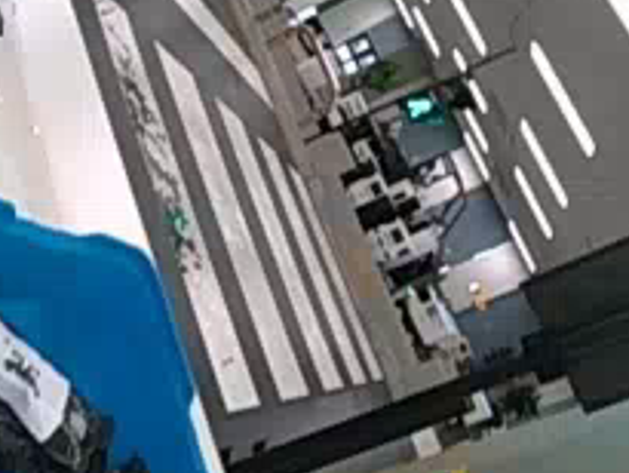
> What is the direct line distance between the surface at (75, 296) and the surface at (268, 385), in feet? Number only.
9.6
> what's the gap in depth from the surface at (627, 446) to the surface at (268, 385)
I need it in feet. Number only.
3.7
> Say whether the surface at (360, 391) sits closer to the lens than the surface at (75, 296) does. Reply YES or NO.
NO
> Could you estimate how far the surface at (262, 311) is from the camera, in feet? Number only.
12.2
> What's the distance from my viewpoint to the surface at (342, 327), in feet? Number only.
19.2
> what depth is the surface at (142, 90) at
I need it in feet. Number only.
11.0
